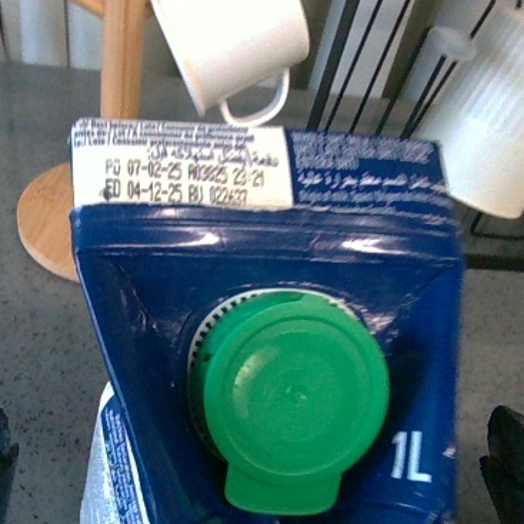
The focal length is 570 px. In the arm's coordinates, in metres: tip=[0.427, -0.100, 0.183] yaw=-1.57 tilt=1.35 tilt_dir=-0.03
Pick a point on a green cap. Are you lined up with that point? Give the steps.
Green cap: at (290, 394)
Spot straight below the gripper: (238, 416)
Error right in the image ≈ 0.002 m
Error up in the image ≈ -0.010 m (as if seen from straight overhead; perspective puts the point's pixel above the landing spot)
Image right, in the arm's axes = (cos(yaw), sin(yaw)) = (cos(-1.57), sin(-1.57)) = (0.001, -1.000)
Image up, in the arm's axes = (-sin(yaw), cos(yaw)) = (1.000, 0.001)
Move = error right * image right + error up * image up = 0.002 * (0.001, -1.000) + (-0.010) * (1.000, 0.001) = (-0.010, -0.002) m
New position = tip + move = (0.427, -0.100) + (-0.010, -0.002) = (0.417, -0.102) m
Length of the move = sqrt((-0.010)^2 + (-0.002)^2) = 0.010 m
Lined up (within 0.02 m)? 0.010 < 0.02, so yes
